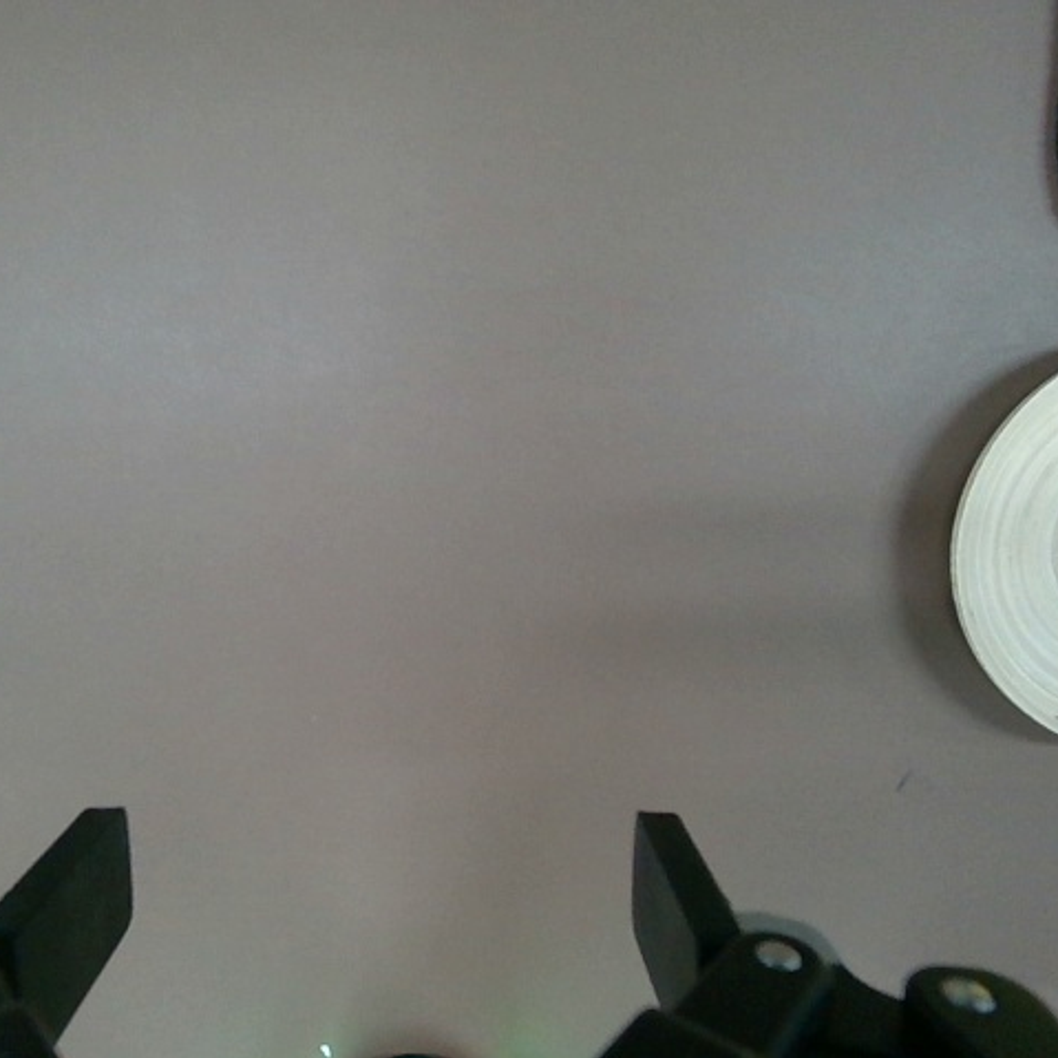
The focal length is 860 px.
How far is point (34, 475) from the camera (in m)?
0.66
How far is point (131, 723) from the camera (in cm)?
68.5
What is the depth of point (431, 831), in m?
0.69
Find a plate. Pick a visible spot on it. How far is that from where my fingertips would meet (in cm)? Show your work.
Where the fingertips would meet: pixel (381, 863), depth ≈ 16.4 cm
Plate: pixel (1056, 553), depth ≈ 61.2 cm
Forward = object depth - fingertip depth = 61.2 - 16.4 = 44.8 cm
Right of the fingertips ≈ 45.9 cm
Down from the fingertips ≈ -5.2 cm
Straight-line distance = √(forward² + right² + down²) = √(44.8² + 45.9² + (-5.2)²) = 64.3 cm
